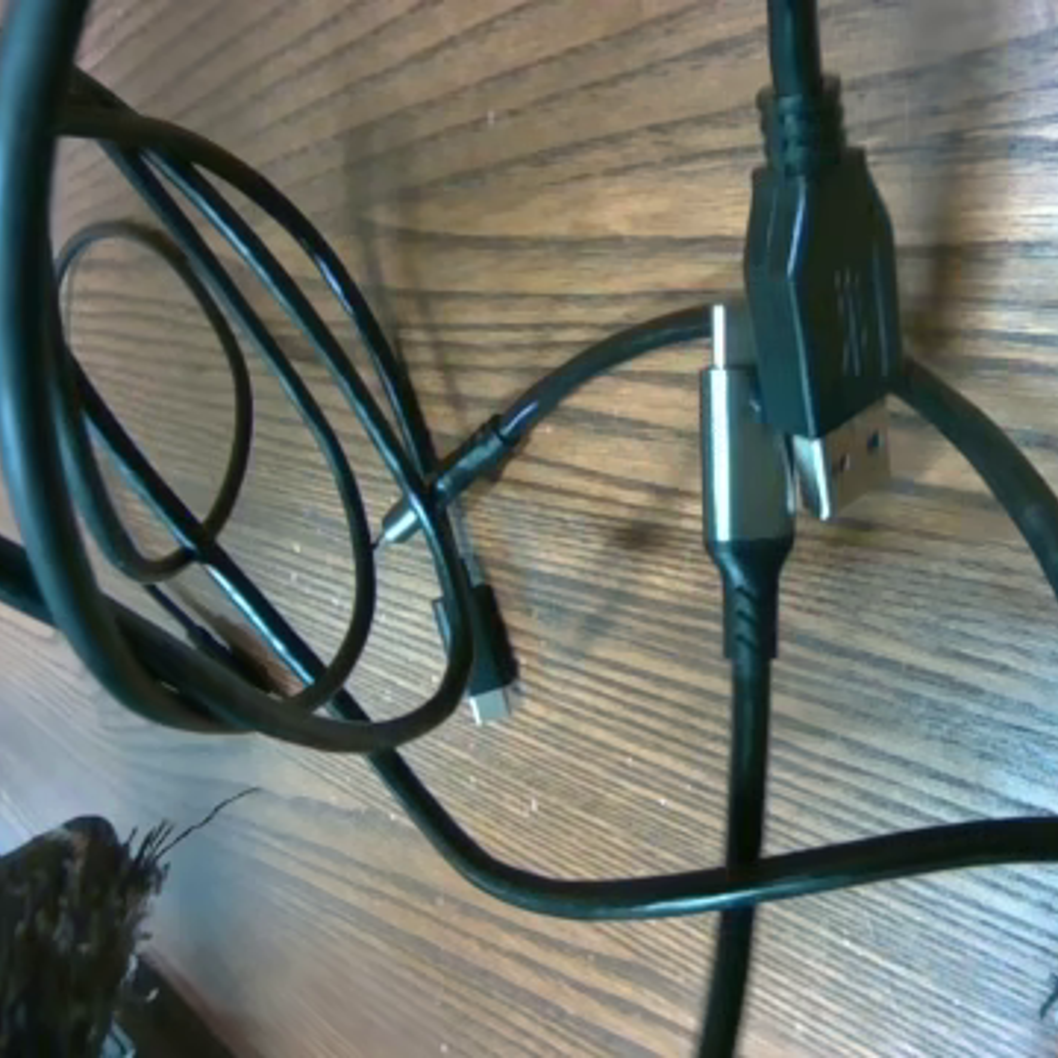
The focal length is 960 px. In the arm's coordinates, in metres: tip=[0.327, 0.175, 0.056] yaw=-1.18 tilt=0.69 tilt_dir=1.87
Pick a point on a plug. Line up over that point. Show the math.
Plug: pixel (818, 245)
Spot straight below the gripper: (905, 636)
Gap right in the image ≈ 0.002 m
Gap up in the image ≈ 0.058 m
Image right, in the arm's axes = (cos(yaw), sin(yaw)) = (cos(-1.18), sin(-1.18)) = (0.381, -0.925)
Image up, in the arm's axes = (-sin(yaw), cos(yaw)) = (0.925, 0.381)
Move = gap right · image right + gap up · image up = 0.002 · (0.381, -0.925) + 0.058 · (0.925, 0.381) = (0.054, 0.020) m
Goal = tip + move = (0.327, 0.175) + (0.054, 0.020) = (0.381, 0.195) m
Distance to move = √(0.054² + 0.020²) = 0.058 m
Already lined up (within 0.02 m)? 0.058 ≥ 0.02, so no
